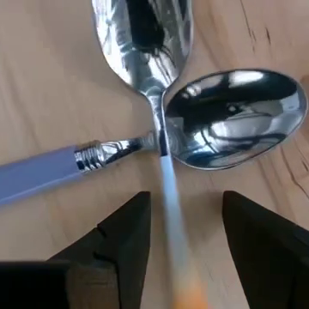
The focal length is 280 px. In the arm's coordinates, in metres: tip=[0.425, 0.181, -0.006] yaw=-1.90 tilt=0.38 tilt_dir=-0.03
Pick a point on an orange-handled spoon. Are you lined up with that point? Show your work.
Orange-handled spoon: pixel (143, 38)
Where the gripper would land: (191, 202)
Offset right in the image ≈ -0.018 m
Offset up in the image ≈ 0.061 m
Image right, in the arm's axes = (cos(yaw), sin(yaw)) = (cos(-1.90), sin(-1.90)) = (-0.323, -0.946)
Image up, in the arm's axes = (-sin(yaw), cos(yaw)) = (0.946, -0.323)
Move = offset right × image right + offset up × image up = -0.018 × (-0.323, -0.946) + 0.061 × (0.946, -0.323) = (0.064, -0.003) m
New position = tip + move = (0.425, 0.181) + (0.064, -0.003) = (0.489, 0.178) m
Distance to move = √(0.064² + (-0.003)²) = 0.064 m
Lined up (within 0.02 m)? 0.064 ≥ 0.02, so no
